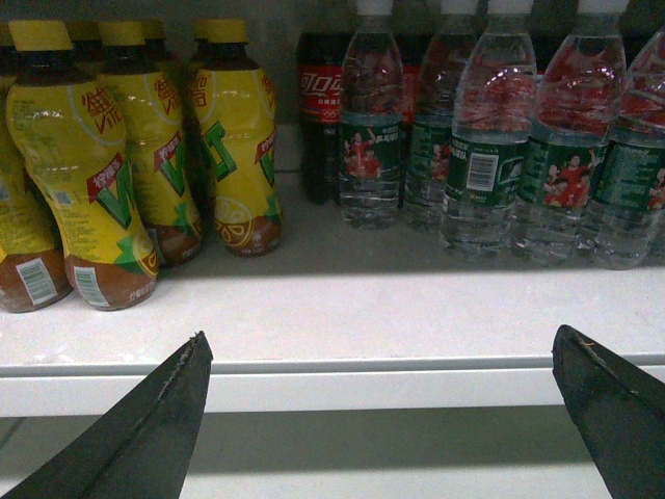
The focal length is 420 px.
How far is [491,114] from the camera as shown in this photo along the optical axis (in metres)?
0.34

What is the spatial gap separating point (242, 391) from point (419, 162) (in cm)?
28.0

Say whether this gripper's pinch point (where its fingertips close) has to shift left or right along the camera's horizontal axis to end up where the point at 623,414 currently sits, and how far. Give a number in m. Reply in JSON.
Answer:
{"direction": "right", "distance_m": 0.045}

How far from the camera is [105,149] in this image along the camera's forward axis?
27.8 centimetres

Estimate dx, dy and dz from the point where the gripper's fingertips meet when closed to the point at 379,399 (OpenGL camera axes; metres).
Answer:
(0.018, -0.075, -0.195)

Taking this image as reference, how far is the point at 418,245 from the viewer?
434 mm

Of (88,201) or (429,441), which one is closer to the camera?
(88,201)

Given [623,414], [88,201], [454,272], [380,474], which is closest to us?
[623,414]

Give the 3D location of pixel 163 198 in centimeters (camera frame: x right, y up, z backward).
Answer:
(-15.3, 5.5, -35.8)

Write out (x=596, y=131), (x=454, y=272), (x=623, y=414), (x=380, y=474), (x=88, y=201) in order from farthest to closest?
(x=380, y=474) → (x=454, y=272) → (x=596, y=131) → (x=88, y=201) → (x=623, y=414)

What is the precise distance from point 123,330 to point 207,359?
257mm

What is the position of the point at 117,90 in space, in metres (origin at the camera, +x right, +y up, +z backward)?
(-0.163, 0.125, -0.302)

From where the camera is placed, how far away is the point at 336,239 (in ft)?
1.46

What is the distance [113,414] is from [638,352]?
0.34 metres

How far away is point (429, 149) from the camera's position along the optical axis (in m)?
0.41

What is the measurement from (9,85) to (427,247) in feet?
1.17

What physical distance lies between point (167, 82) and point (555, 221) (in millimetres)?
345

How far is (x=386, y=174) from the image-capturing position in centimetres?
42.9

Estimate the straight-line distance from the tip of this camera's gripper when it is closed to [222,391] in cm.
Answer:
21.8

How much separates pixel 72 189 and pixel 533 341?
0.34m

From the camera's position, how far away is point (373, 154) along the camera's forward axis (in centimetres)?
41.5

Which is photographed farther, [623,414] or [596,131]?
[596,131]

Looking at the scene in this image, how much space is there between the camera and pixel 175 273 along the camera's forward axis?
0.38m

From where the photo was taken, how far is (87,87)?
0.869 ft

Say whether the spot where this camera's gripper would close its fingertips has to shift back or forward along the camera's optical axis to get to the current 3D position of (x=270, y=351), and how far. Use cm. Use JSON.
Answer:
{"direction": "forward", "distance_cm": 20.0}

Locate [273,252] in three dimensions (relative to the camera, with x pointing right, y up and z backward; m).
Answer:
(-0.068, 0.010, -0.421)

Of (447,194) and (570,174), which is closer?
(570,174)
